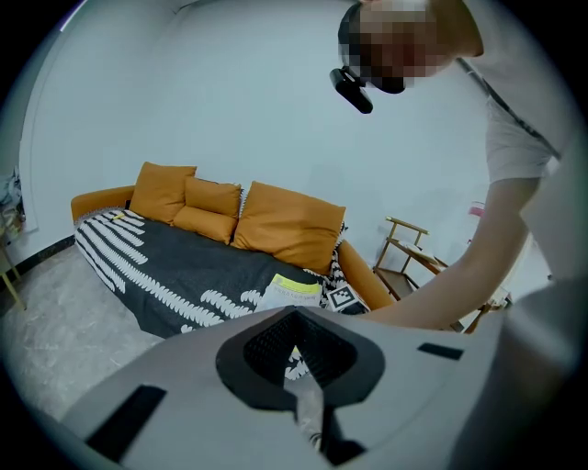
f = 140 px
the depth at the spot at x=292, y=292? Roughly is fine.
around 0.48 m
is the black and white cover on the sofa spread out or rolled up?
spread out
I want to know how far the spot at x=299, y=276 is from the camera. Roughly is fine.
around 0.58 m
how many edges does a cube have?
twelve edges
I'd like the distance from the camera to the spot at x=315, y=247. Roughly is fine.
around 0.66 m
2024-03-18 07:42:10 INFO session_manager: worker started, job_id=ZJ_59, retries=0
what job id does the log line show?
the job id in the log line is ZJ_59.
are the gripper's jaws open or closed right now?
they look open
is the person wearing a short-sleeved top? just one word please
yes
